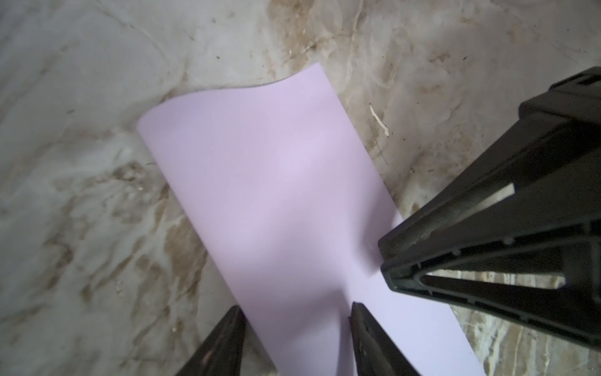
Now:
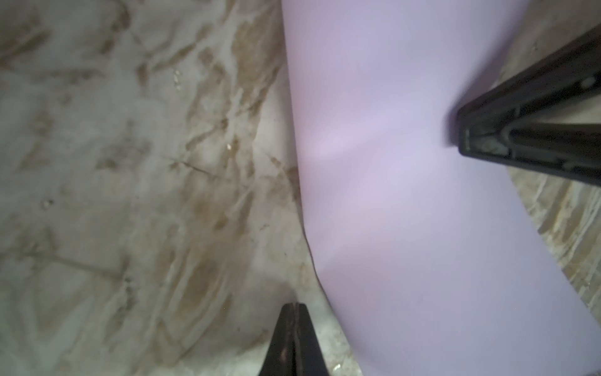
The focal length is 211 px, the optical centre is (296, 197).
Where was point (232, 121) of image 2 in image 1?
[173, 306]
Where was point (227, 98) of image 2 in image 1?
[166, 289]
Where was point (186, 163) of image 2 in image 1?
[135, 357]
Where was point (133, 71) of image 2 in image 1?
[78, 294]
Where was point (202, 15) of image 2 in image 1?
[136, 232]
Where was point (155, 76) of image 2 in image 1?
[98, 292]
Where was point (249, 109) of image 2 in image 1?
[187, 291]
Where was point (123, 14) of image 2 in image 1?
[66, 252]
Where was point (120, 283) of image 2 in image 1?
out of view
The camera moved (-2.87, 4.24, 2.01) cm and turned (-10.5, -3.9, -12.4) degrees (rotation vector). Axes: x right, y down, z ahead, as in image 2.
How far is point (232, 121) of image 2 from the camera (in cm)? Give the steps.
Match in image 1: (173, 306)
Lens distortion: small, but non-square pixels can throw off triangulation
Depth by eye ≈ 8.2 cm
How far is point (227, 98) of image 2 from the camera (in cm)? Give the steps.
Match in image 1: (166, 289)
Lens distortion: small, but non-square pixels can throw off triangulation
Depth by eye ≈ 8.0 cm
